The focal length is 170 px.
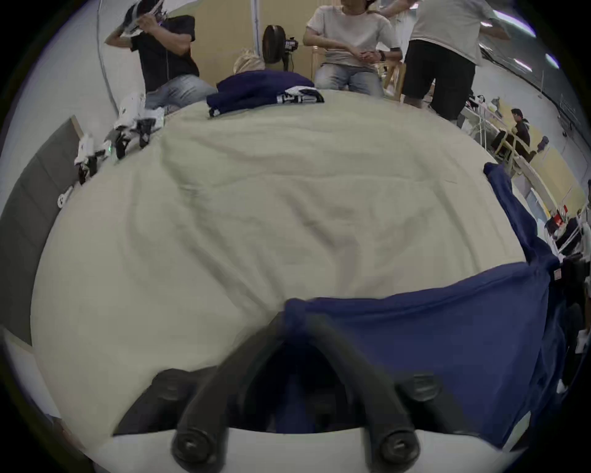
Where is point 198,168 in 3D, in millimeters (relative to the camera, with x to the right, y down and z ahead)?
(-139, -98, 212)

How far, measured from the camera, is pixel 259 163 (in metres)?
0.207

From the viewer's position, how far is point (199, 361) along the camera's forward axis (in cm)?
9.4

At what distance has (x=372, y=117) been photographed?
319mm

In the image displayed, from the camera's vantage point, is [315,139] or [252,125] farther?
[252,125]

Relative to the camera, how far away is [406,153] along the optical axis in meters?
0.230

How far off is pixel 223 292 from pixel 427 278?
0.558 ft

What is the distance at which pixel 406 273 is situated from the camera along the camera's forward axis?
0.125 m

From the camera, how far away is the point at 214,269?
0.132 meters

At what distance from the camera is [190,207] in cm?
17.1

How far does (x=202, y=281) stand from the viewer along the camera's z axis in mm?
127

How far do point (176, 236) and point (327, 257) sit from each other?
0.148 metres

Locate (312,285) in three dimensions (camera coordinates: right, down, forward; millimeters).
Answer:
(13, 35, 125)

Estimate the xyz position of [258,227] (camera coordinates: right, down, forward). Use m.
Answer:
(-0.034, -0.009, 0.153)

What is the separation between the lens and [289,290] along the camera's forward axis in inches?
4.84

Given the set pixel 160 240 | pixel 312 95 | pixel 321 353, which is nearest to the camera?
pixel 321 353

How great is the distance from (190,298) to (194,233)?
6.4cm

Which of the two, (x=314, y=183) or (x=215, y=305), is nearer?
(x=215, y=305)

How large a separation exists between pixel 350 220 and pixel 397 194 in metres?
0.077

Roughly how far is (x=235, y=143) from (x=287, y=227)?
19.0 centimetres

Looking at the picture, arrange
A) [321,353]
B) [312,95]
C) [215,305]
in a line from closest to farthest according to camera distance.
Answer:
[321,353] < [215,305] < [312,95]

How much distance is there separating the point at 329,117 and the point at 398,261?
0.321m

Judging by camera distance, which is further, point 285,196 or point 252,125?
point 252,125
